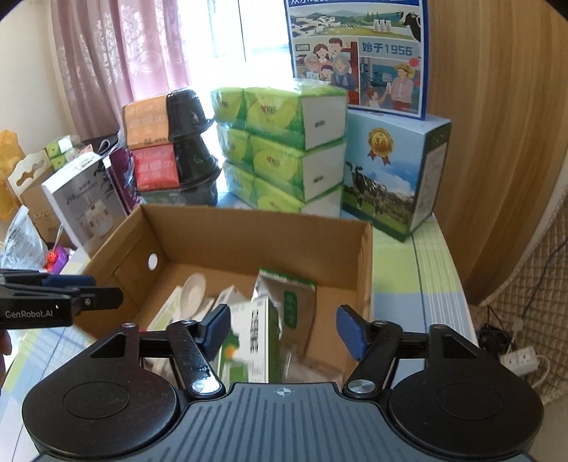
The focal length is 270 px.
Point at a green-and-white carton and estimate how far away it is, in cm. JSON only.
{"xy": [302, 173], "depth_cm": 36.1}
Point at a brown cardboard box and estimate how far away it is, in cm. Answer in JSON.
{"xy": [225, 244], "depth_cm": 37.1}
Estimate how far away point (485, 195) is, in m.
0.519
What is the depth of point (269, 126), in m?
0.361
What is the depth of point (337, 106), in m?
0.332
